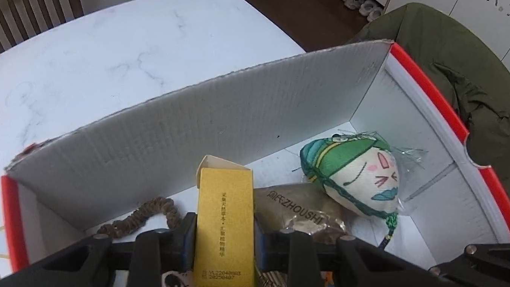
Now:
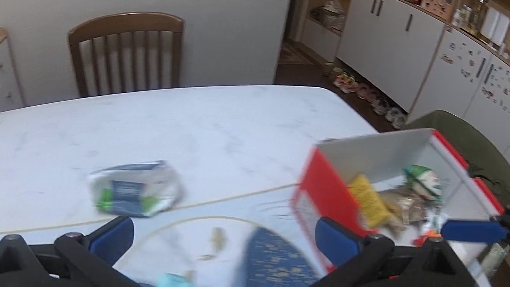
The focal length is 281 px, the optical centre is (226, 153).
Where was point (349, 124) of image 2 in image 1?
[242, 38]
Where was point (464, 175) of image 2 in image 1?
[460, 152]
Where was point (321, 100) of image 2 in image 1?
[202, 6]
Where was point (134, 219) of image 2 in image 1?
out of view
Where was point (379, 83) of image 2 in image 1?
out of view
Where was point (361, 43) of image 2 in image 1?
out of view
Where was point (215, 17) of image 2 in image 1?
out of view
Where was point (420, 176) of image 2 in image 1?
[340, 170]
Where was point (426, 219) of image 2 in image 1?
hidden
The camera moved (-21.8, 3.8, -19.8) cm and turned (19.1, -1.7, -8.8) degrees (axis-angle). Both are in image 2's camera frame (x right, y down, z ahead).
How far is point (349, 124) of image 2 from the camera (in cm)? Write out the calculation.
In image 1: (242, 38)
Lens distortion: too large to triangulate
Depth by eye: about 55.6 cm
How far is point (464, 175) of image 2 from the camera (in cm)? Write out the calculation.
In image 1: (460, 152)
Lens distortion: too large to triangulate
Depth by eye: about 33.0 cm
